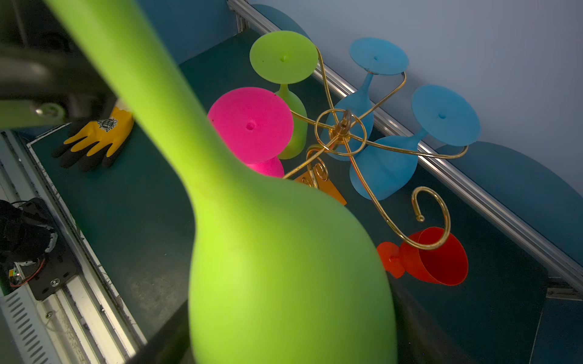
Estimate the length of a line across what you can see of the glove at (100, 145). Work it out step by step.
True size ≈ 11.7 cm
Edges: (84, 125), (113, 161)
Apparent size = √((113 - 84)² + (161 - 125)²) = 46 px
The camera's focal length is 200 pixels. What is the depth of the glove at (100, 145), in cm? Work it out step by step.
Depth = focal length × true size / apparent size = 200 × 11.7 / 46 = 50.9 cm
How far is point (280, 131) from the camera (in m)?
0.187
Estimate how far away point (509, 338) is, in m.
0.440
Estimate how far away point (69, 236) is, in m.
0.441
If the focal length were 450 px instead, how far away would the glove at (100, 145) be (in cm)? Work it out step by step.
Depth = focal length × true size / apparent size = 450 × 11.7 / 46 = 114.5 cm
